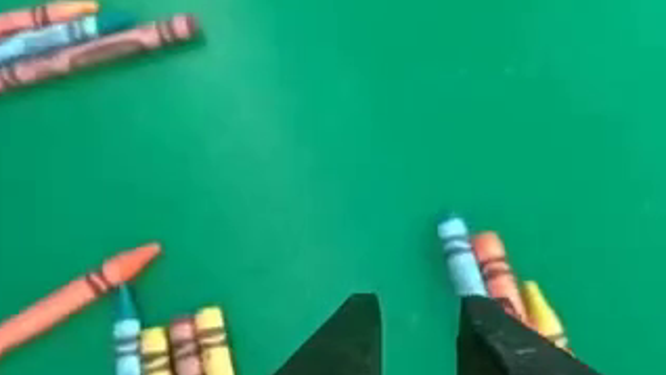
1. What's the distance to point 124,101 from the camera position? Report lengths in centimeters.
About 25.2 centimeters.
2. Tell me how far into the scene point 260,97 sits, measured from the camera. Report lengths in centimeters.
About 24.4 centimeters.
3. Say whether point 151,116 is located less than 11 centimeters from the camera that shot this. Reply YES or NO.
NO.
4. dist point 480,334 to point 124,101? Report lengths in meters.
About 0.195 meters.
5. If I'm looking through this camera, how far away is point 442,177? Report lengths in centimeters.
About 22.3 centimeters.
